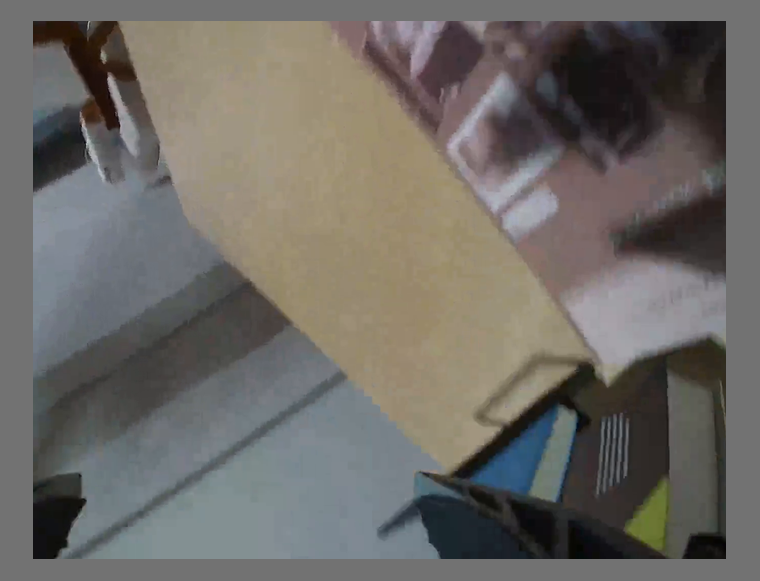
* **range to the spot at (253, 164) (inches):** 21.0
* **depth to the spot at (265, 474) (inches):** 53.5
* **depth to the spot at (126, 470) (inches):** 61.0
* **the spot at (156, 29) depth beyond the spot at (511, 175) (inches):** 11.9
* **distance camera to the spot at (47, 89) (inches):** 84.3
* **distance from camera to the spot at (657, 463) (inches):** 7.2
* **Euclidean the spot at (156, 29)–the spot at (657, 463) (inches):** 24.5
